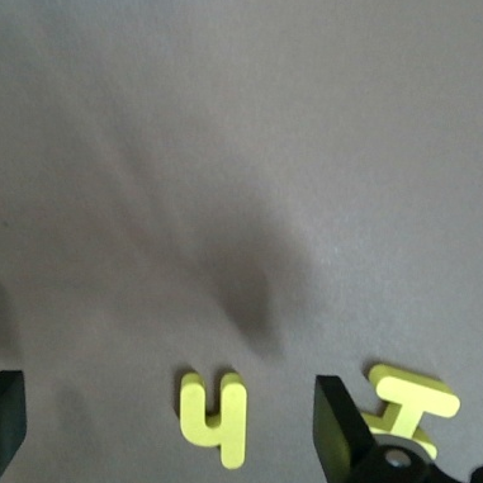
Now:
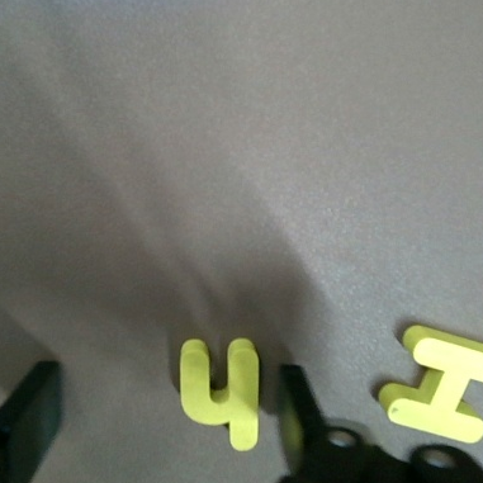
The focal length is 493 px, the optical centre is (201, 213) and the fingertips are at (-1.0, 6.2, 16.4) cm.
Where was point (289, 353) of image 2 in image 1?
[270, 385]
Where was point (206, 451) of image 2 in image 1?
[200, 469]
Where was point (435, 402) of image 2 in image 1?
[394, 430]
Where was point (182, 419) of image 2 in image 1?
[180, 441]
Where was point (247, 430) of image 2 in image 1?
[236, 451]
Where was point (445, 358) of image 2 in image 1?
[403, 393]
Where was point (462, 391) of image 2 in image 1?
[417, 421]
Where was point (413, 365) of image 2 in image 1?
[377, 399]
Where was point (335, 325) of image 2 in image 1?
[311, 361]
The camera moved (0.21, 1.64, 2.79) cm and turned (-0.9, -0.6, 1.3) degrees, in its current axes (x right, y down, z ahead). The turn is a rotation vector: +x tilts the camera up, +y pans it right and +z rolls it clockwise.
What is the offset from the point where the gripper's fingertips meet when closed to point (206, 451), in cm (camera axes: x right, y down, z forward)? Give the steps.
Same point in image 1: (200, 469)
Lens distortion: small
Corrected for the turn = (200, 469) rotated by (0.9, 0.6, -1.3) degrees = (211, 459)
Parallax in y = 459 - 451 = 8 px, too small to triangulate
Estimated depth ≈ 15.5 cm
Right of the camera = (x - centre x) · depth / focal length = (206 - 201) · 15.5 / 493 = 0.2 cm
Down from the camera = (y - centre y) · depth / focal length = (451 - 213) · 15.5 / 493 = 7.5 cm
Offset = (right, down, depth) - fingertips = (0.2, 7.5, 15.5) - (-1.0, 6.2, 16.4) = (1.2, 1.3, -0.9) cm
If I closed now, would that point be between the fingertips? maybe
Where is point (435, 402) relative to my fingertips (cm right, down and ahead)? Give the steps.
Same point in image 1: (394, 430)
Lens distortion: small
Corrected for the turn = (394, 430) rotated by (0.9, 0.6, -1.3) degrees = (403, 417)
Parallax in x = 403 - 435 = -32 px
Pixels from centre = 403 - 201 = 202 px
Depth = (focal length · move right - pixels from centre · move ahead) / parallax = (493 · 0.21 - 202 · 2.79) / (-32) = (103.53 - 563.58) / (-32) = -460.05 / (-32) = 14.4 cm
Right of the camera = (x - centre x) · depth / focal length = (435 - 201) · 14.4 / 493 = 6.8 cm
Down from the camera = (y - centre y) · depth / focal length = (402 - 213) · 14.4 / 493 = 5.5 cm
Offset = (right, down, depth) - fingertips = (6.8, 5.5, 14.4) - (-1.0, 6.2, 16.4) = (7.8, -0.7, -2.0) cm
If I closed now, would that point be between the fingertips? no
